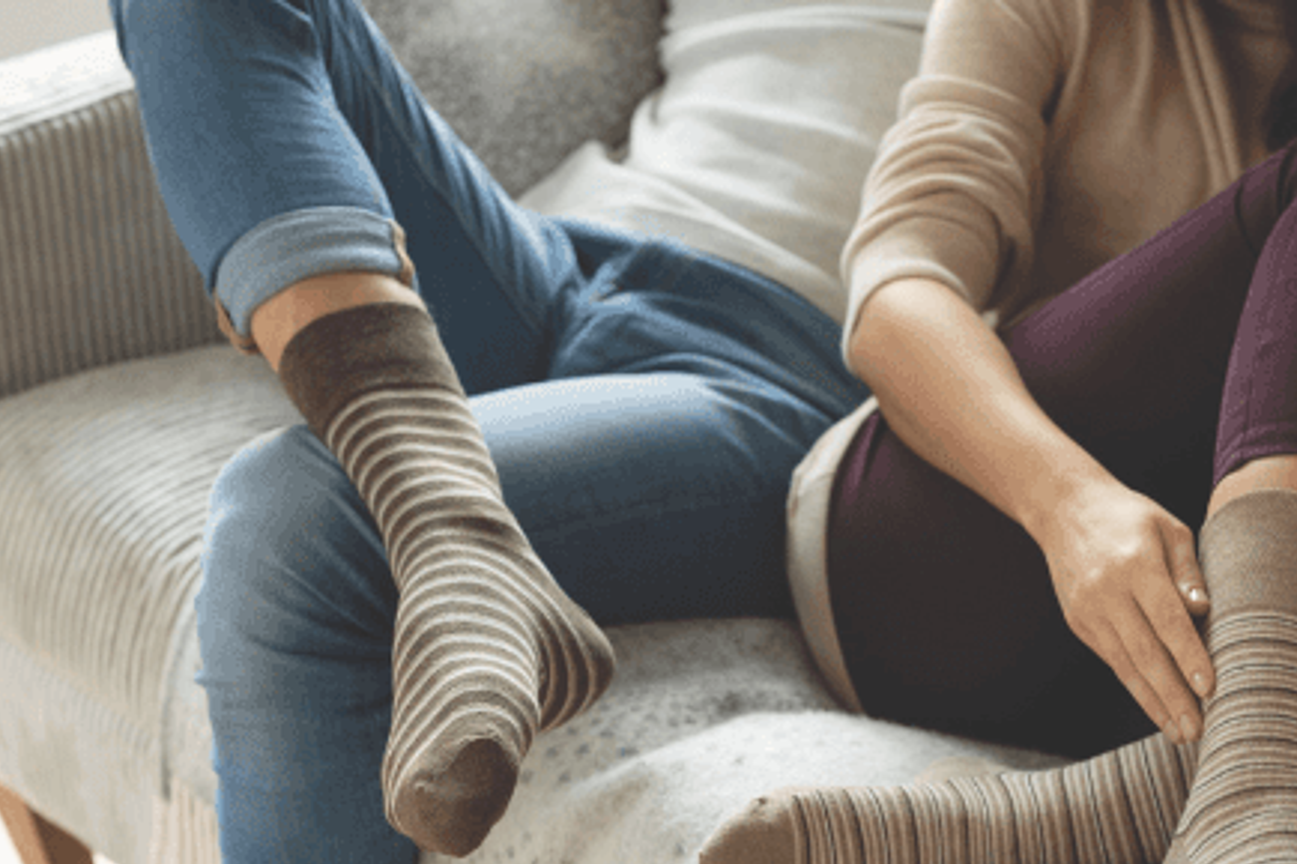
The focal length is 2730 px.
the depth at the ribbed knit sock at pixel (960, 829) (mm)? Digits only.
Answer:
1587
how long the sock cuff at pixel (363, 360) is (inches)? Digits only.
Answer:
4.2
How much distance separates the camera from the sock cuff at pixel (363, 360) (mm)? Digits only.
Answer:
1704
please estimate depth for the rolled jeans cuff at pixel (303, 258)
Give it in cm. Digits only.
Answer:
171.4
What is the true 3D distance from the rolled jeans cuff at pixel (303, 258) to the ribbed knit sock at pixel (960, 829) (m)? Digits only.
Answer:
0.555
